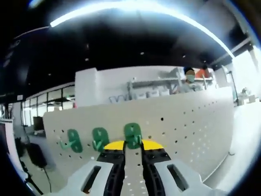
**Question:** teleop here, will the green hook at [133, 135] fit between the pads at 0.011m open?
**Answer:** No.

